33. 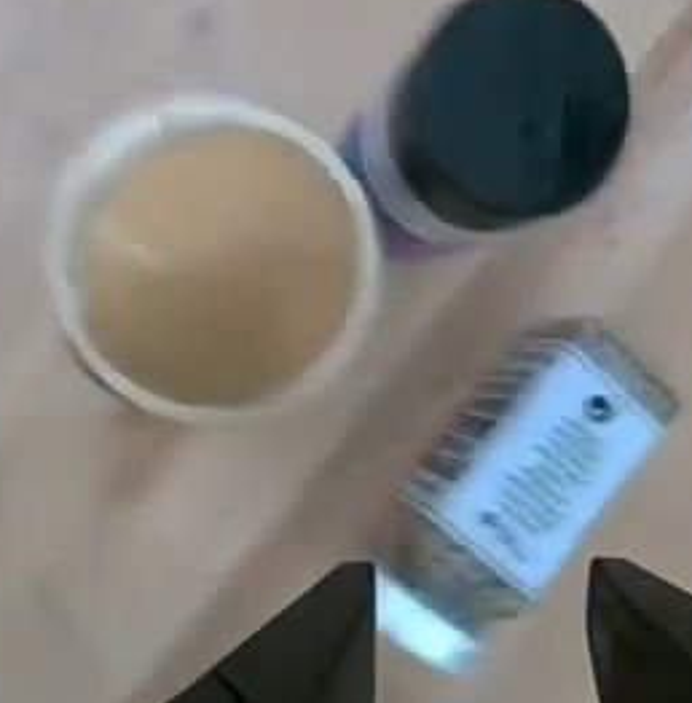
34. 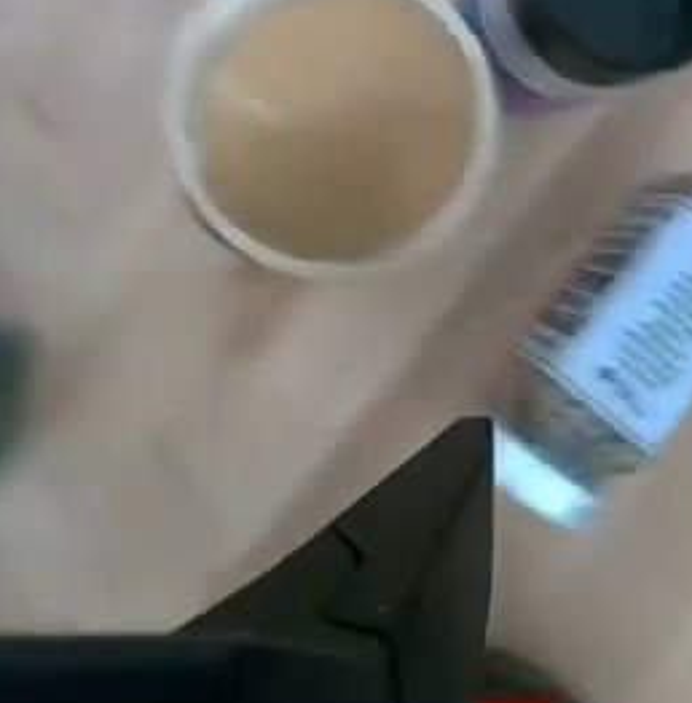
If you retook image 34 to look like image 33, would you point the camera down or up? Up
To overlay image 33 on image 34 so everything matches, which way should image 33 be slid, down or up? Up
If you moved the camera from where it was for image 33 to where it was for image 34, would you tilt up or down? Down
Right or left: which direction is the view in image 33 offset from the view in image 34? Right
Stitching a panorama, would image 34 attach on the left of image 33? Yes
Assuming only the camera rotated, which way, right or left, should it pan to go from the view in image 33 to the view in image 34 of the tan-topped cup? Left
